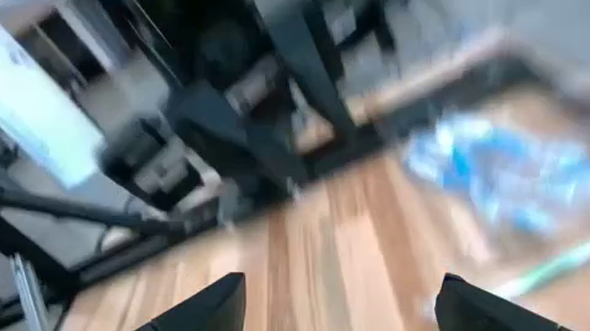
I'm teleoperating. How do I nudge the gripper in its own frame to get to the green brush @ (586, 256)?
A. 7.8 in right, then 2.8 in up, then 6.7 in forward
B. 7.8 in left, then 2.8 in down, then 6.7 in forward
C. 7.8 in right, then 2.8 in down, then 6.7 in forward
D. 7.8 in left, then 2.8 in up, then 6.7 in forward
C. 7.8 in right, then 2.8 in down, then 6.7 in forward
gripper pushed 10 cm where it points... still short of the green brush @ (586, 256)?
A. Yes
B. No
A. Yes
